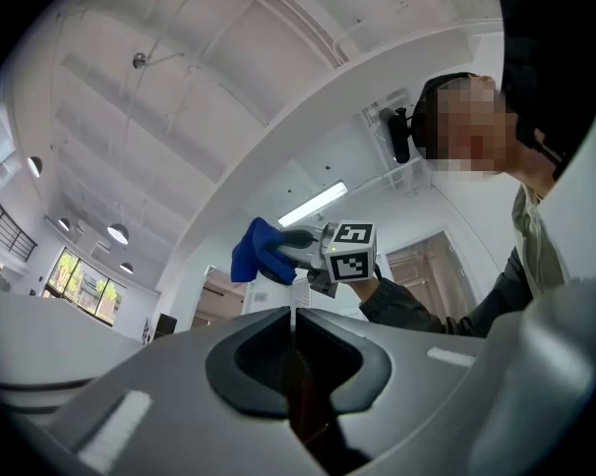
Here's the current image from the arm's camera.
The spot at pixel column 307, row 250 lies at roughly 0.26 m from the camera.
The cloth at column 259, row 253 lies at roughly 0.24 m from the camera.
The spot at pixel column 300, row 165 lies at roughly 2.43 m from the camera.
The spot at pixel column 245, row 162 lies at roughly 0.87 m from the camera.
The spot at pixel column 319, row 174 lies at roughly 2.58 m from the camera.
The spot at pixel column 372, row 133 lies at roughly 1.64 m from the camera.
